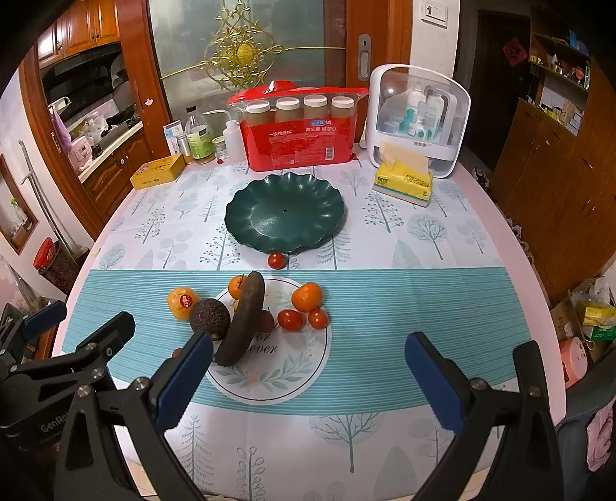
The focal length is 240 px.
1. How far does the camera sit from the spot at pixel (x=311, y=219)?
~45.9 cm
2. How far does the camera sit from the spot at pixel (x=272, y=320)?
~32.4 cm
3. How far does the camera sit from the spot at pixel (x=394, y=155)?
~47.9 cm
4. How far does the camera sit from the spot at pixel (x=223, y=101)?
~60.7 cm
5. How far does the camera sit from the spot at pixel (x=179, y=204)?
~53.0 cm
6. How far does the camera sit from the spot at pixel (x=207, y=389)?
~27.7 cm
